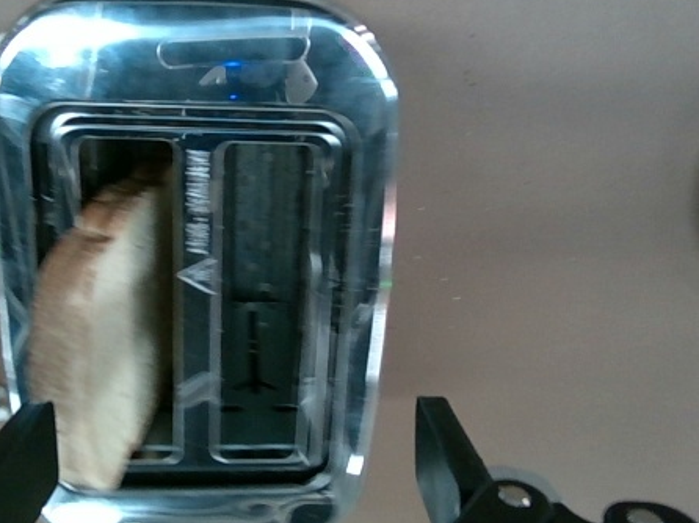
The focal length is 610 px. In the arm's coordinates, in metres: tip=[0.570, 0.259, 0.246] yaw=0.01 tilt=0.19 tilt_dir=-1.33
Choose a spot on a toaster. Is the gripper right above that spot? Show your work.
Toaster: at (193, 257)
Going straight down, the gripper lands at: (242, 276)
Gap right in the image ≈ -0.018 m
Gap up in the image ≈ 0.015 m
Image right, in the arm's axes = (cos(yaw), sin(yaw)) = (cos(0.01), sin(0.01)) = (1.000, 0.010)
Image up, in the arm's axes = (-sin(yaw), cos(yaw)) = (-0.010, 1.000)
Move = gap right × image right + gap up × image up = -0.018 × (1.000, 0.010) + 0.015 × (-0.010, 1.000) = (-0.018, 0.015) m
New position = tip + move = (0.570, 0.259) + (-0.018, 0.015) = (0.552, 0.274) m
Length of the move = √((-0.018)² + 0.015²) = 0.023 m
Lined up (within 0.02 m)? 0.023 ≥ 0.02, so no
